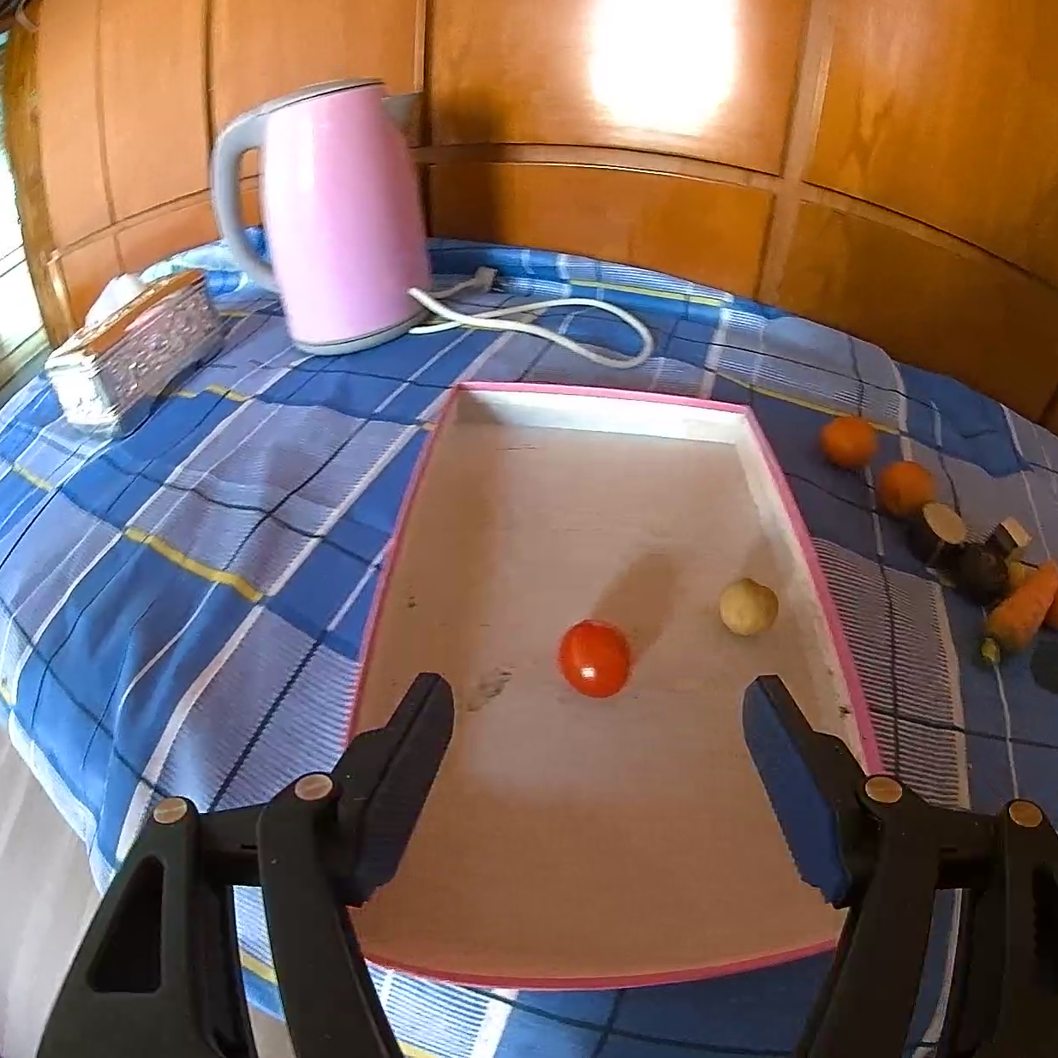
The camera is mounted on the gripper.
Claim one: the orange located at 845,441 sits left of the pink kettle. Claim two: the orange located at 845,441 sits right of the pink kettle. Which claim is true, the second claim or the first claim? The second claim
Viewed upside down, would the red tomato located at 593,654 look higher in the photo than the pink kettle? Yes
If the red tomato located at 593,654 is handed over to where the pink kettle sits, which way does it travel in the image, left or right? Left
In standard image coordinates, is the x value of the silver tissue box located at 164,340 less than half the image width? Yes
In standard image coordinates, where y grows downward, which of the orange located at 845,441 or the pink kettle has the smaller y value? The pink kettle
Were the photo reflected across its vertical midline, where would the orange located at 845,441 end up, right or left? Left
